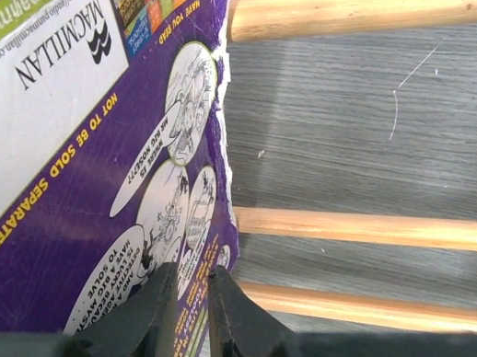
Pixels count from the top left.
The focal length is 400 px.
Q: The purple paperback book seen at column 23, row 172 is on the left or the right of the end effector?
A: Left.
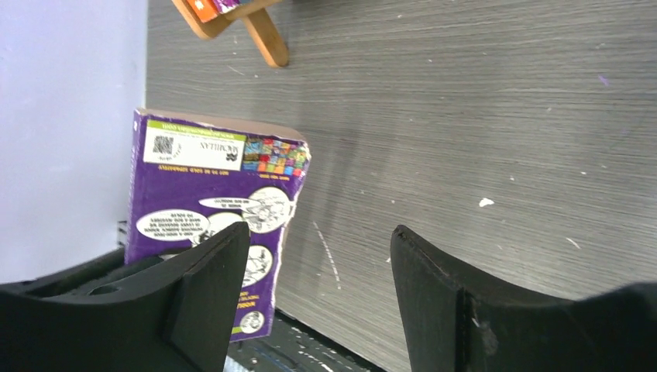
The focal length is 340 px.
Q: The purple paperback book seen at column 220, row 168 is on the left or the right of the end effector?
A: Left.
